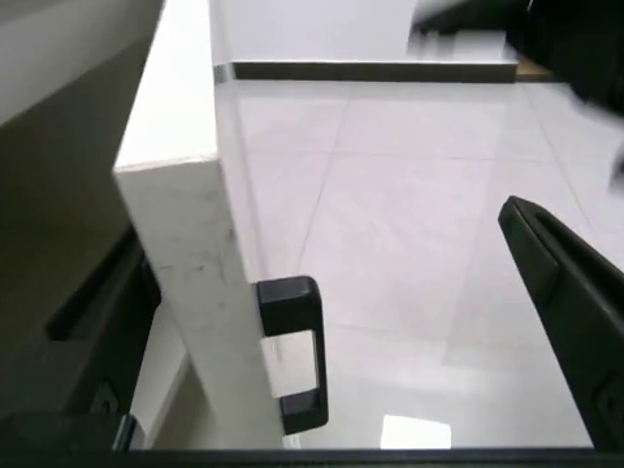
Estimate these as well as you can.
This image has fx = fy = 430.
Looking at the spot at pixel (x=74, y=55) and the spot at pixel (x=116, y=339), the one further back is the spot at pixel (x=74, y=55).
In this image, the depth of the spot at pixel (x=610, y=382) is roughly 8.0 cm.
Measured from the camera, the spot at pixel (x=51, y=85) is 27.8 cm away.
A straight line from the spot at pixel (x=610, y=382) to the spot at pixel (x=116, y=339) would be 9.7 cm long.
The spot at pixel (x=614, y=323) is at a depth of 8.0 cm.
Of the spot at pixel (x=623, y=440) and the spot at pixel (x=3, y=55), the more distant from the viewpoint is the spot at pixel (x=3, y=55).
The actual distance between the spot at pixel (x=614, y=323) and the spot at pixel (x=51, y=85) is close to 32.2 cm.
